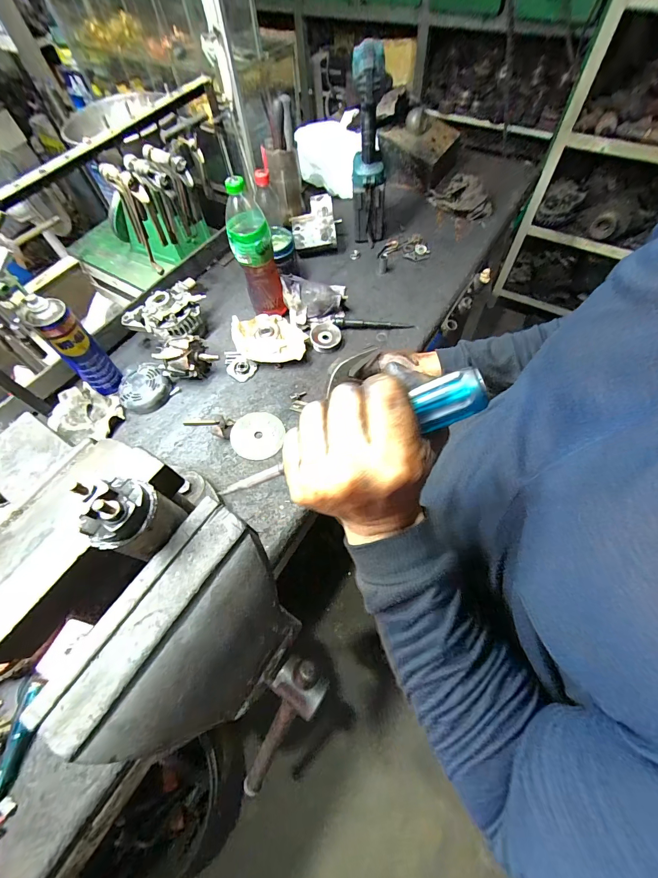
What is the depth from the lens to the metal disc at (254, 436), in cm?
67.0
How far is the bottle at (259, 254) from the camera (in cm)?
71.2
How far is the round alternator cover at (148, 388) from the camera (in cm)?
71.5
